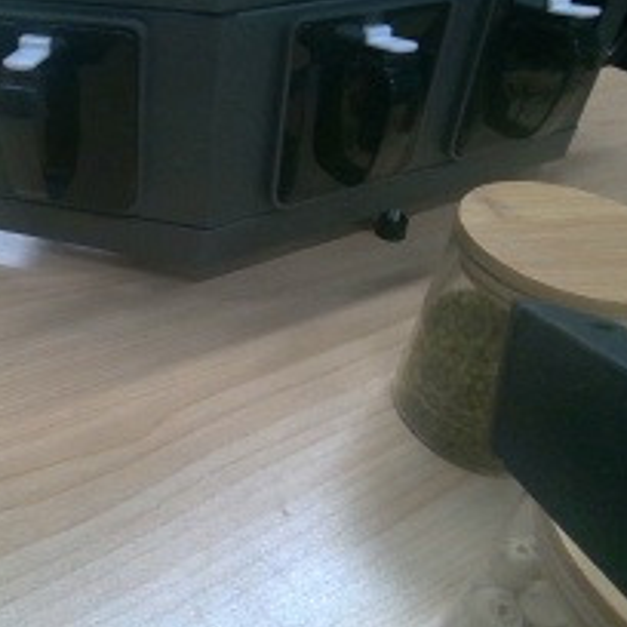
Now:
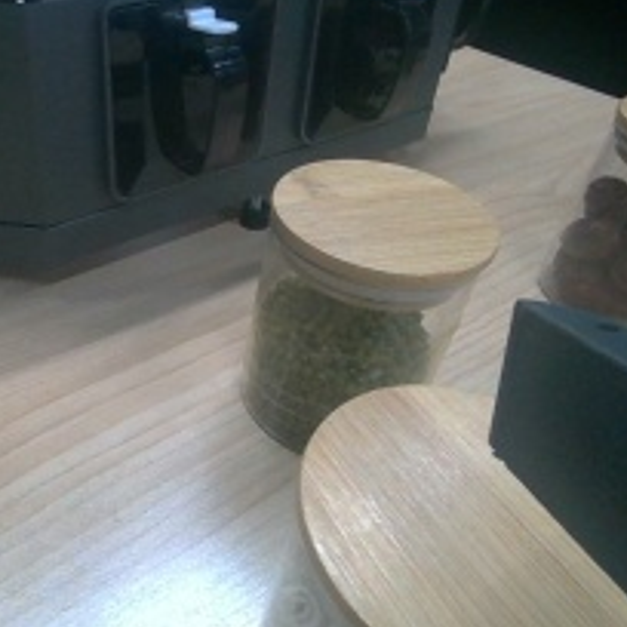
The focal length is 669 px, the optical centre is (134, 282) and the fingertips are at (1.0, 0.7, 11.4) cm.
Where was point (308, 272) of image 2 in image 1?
[498, 292]
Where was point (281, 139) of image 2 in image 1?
[428, 154]
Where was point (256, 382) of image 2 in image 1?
[417, 392]
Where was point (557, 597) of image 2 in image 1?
out of view
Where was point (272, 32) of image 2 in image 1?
[439, 49]
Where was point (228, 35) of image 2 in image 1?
[408, 53]
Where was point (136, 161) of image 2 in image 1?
[292, 169]
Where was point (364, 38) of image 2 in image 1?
[522, 57]
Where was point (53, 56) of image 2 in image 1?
[238, 68]
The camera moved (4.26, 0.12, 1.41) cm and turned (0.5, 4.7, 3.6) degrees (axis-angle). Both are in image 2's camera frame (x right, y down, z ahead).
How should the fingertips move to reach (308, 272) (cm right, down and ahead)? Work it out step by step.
In image 1: (498, 292)
Lens distortion: small
With the camera's turn undone = (498, 292) rotated by (-0.5, -4.7, -3.6) degrees = (430, 277)
Shift in x = 430 - 308 = 122 px
Pixels from centre = 430 - 134 = 296 px
Depth = (focal length * move right - pixels from centre * move ahead) / shift = (669 * 4.26 - 296 * 1.41) / 122 = (2849.94 - 417.36) / 122 = 2432.58 / 122 = 19.9 cm
Right of the camera = (x - centre x) * depth / focal length = (308 - 134) * 19.9 / 669 = 5.2 cm
Down from the camera = (y - centre y) * depth / focal length = (272 - 282) * 19.9 / 669 = -0.3 cm
Offset = (right, down, depth) - fingertips = (5.2, -0.3, 19.9) - (1.0, 0.7, 11.4) = (4.2, -1.0, 8.5) cm
Would the fingertips close on that exact spot? no
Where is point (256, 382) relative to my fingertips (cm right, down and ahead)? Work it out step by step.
In image 1: (417, 392)
Lens distortion: small
With the camera's turn undone = (417, 392) rotated by (-0.5, -4.7, -3.6) degrees = (361, 379)
Shift in x = 361 - 256 = 105 px
Pixels from centre = 361 - 134 = 227 px
Depth = (focal length * move right - pixels from centre * move ahead) / shift = (669 * 4.26 - 227 * 1.41) / 105 = (2849.94 - 320.07) / 105 = 2529.87 / 105 = 24.1 cm
Right of the camera = (x - centre x) * depth / focal length = (256 - 134) * 24.1 / 669 = 4.4 cm
Down from the camera = (y - centre y) * depth / focal length = (382 - 282) * 24.1 / 669 = 3.6 cm
Offset = (right, down, depth) - fingertips = (4.4, 3.6, 24.1) - (1.0, 0.7, 11.4) = (3.4, 2.9, 12.7) cm
Would the fingertips close on that exact spot? no
